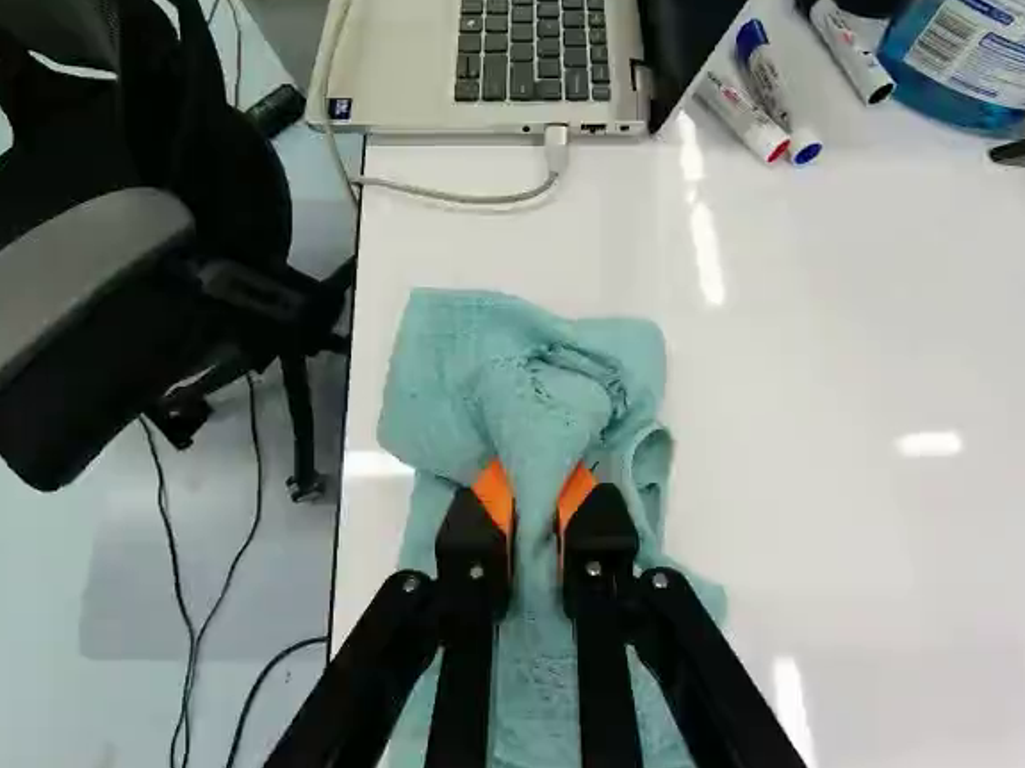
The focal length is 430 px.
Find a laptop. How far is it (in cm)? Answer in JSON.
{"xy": [414, 45], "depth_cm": 28.7}
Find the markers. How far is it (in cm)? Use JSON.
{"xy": [852, 54], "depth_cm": 29.0}
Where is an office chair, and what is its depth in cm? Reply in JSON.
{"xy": [59, 305], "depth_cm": 29.3}
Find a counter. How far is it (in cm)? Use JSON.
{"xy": [915, 615], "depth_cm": 19.7}
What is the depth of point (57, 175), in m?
0.52
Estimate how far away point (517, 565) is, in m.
0.13
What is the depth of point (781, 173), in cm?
27.3
